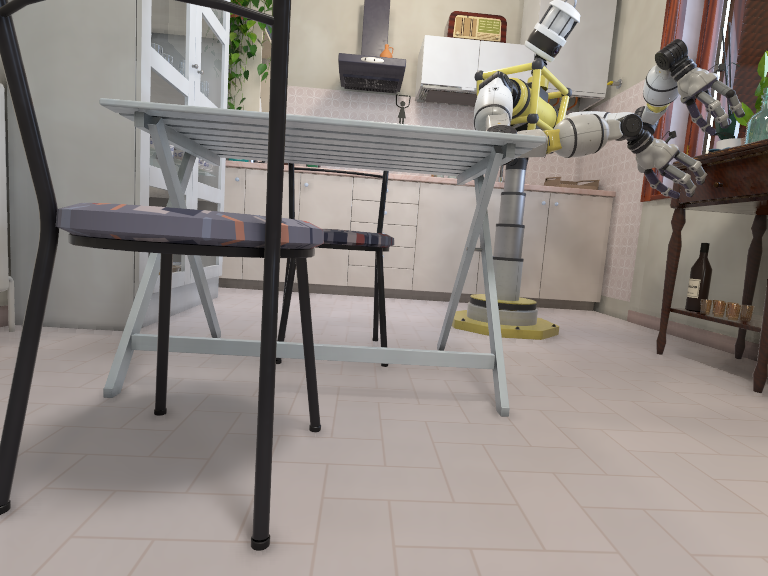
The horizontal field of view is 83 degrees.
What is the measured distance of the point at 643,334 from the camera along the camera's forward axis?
250.1 cm

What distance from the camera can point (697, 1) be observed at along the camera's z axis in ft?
8.746

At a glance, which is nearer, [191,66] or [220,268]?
[191,66]

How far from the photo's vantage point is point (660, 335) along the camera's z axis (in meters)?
1.990

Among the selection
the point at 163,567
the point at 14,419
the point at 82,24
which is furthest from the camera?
the point at 82,24

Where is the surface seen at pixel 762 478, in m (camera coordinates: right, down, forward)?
(0.774, 0.389, 0.894)

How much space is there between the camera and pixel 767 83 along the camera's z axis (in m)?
1.990

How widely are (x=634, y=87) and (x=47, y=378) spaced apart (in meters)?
3.654

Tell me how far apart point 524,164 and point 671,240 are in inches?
30.30

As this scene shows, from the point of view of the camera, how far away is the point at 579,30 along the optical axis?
10.761 feet

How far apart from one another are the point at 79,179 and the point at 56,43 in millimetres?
490

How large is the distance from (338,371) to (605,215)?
2.676m

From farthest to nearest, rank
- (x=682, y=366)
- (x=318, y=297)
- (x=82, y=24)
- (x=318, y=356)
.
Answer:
(x=318, y=297) > (x=682, y=366) > (x=82, y=24) > (x=318, y=356)

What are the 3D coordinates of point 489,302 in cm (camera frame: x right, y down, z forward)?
(30.9, 4.2, 128.1)

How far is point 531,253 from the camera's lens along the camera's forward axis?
10.616ft

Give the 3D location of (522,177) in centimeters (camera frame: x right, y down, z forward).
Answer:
(72.1, -57.6, 227.8)

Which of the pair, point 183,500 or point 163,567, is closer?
point 163,567

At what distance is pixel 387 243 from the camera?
1504 millimetres

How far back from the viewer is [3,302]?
5.486ft

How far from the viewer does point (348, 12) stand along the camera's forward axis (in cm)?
354.7

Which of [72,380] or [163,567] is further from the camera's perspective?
[72,380]

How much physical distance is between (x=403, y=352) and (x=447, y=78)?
2755 millimetres

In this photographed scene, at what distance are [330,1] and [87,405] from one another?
3616 millimetres
